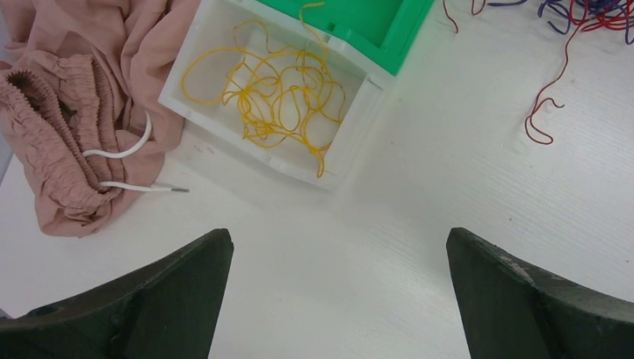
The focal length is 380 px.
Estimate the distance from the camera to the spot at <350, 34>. 30.8 centimetres
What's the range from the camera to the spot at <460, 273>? 12.8 centimetres
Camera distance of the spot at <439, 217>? 36.1 centimetres
